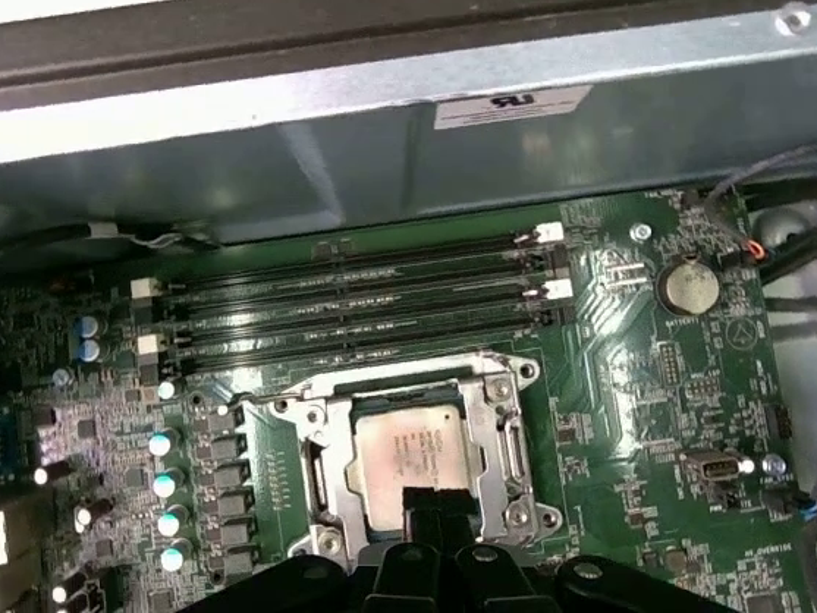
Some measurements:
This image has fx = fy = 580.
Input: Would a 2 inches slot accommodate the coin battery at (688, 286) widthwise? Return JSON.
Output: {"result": true}
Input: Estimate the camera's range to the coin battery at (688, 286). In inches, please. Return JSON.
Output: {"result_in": 8.6}
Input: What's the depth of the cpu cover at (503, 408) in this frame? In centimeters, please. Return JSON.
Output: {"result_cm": 21.5}
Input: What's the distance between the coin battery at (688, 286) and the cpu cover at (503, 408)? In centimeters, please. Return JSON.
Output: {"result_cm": 8.4}
